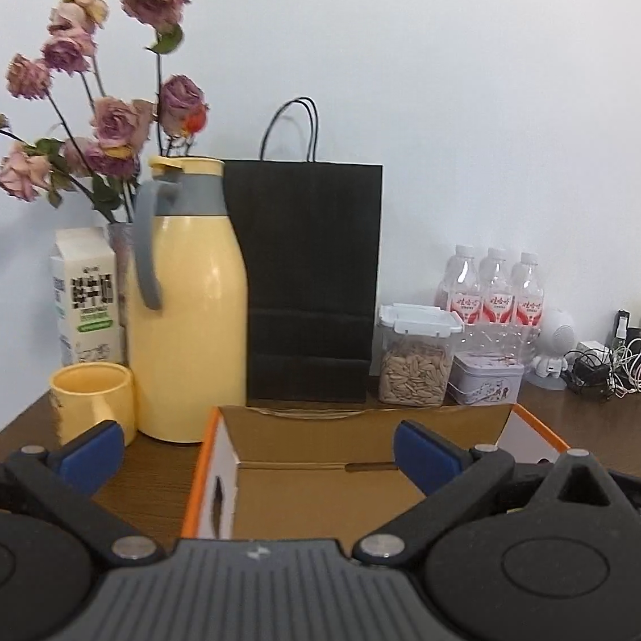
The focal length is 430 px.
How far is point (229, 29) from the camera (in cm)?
57.6
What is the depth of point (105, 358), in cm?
54.8
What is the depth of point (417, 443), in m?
0.120
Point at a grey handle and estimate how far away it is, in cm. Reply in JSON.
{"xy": [156, 189], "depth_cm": 37.2}
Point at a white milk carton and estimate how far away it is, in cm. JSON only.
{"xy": [84, 274], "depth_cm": 50.7}
